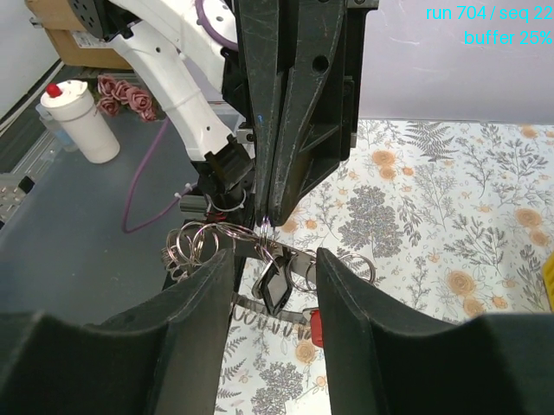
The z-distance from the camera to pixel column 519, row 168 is 24.8 in.
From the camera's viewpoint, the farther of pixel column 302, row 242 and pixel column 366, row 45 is pixel column 366, row 45.
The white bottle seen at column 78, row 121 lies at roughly 26.1 in from the camera.
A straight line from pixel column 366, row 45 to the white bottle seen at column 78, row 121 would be 23.4 in long.
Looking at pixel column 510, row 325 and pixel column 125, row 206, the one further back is pixel column 125, row 206.
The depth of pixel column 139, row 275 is 22.6 in.
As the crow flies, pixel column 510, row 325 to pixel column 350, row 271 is 3.1 in.
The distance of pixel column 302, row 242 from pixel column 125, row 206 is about 14.3 in.
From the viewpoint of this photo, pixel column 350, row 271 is 4.4 in away.
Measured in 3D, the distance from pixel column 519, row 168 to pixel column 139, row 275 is 28.2 in.
